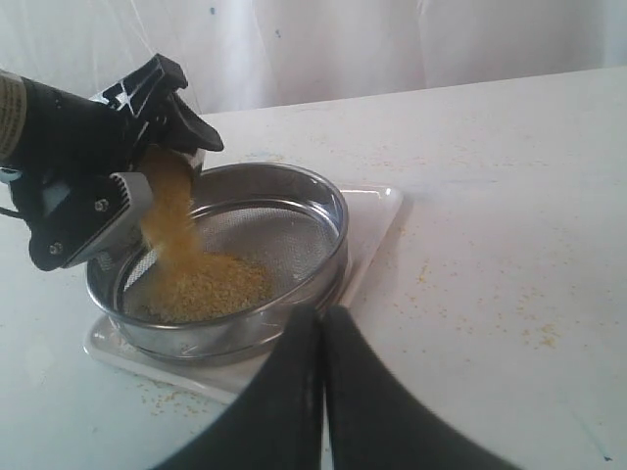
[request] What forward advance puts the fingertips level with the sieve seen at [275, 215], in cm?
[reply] 34.0 cm.
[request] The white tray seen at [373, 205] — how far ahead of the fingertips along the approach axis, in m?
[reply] 0.337 m.
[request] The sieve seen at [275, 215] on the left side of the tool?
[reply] Yes.
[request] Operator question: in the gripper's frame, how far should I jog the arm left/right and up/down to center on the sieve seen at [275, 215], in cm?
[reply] Left 3.3 cm, down 9.1 cm.
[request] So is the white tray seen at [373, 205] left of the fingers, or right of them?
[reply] Right.
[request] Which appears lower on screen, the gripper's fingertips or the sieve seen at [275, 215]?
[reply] The gripper's fingertips.
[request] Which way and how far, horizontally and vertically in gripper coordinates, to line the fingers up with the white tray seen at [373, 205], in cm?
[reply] Right 6.1 cm, down 8.0 cm.
